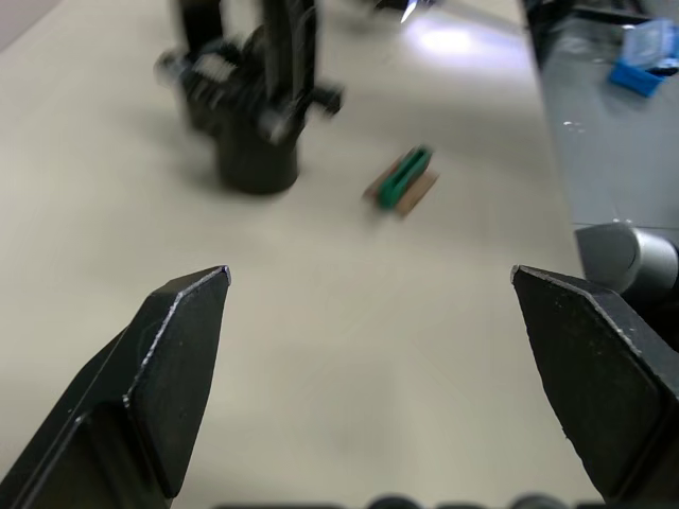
the camera and the spot at <421, 20> less than 0.2 meters apart? Answer: no
I'd like the distance from the camera to the spot at <166, 287>. Answer: about 0.079 meters
how far apart the spot at <186, 372> and the spot at <166, 287> Answer: about 0.017 meters
Report the depth value at the spot at <164, 405>. Answer: about 0.064 meters
Quick one: depth of the spot at <144, 402>? Answer: about 0.059 meters
The spot at <186, 372>: less than 0.05 meters from camera? Answer: no
0.1 meters — is the spot at <626, 320> closer than that to the camera? Answer: yes
The spot at <123, 343> — depth? Answer: about 0.063 meters
